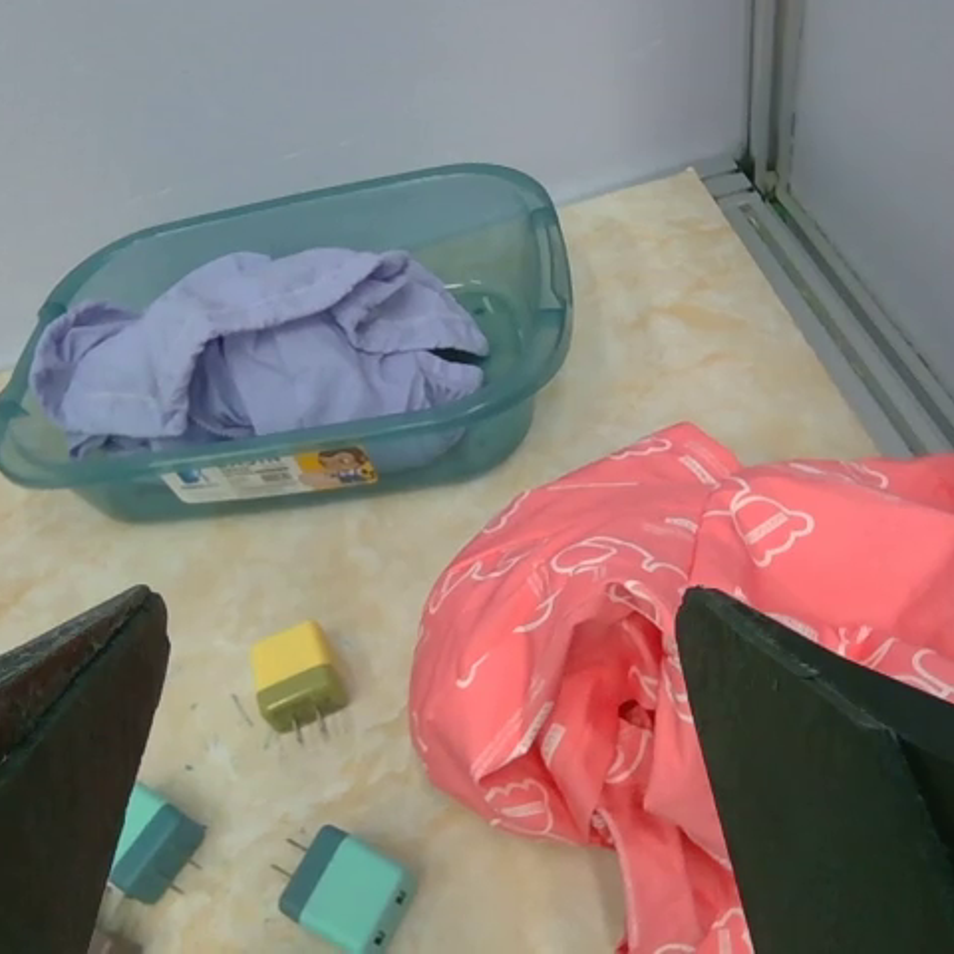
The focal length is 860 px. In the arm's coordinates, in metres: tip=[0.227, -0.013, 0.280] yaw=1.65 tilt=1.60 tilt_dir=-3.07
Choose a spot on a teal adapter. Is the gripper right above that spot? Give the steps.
Teal adapter: at (159, 843)
Spot straight below the gripper: below the image
Gap right in the image: about -0.190 m
Gap up in the image: about 0.056 m
Image right, in the arm's axes = (cos(yaw), sin(yaw)) = (cos(1.65), sin(1.65)) = (-0.079, 0.997)
Image up, in the arm's axes = (-sin(yaw), cos(yaw)) = (-0.997, -0.079)
Move = gap right * image right + gap up * image up = -0.190 * (-0.079, 0.997) + 0.056 * (-0.997, -0.079) = (-0.041, -0.194) m
Goal = tip + move = (0.227, -0.013) + (-0.041, -0.194) = (0.186, -0.207) m
Distance to move = sqrt((-0.041)^2 + (-0.194)^2) = 0.198 m
Lined up (within 0.02 m)? 0.198 >= 0.02, so no
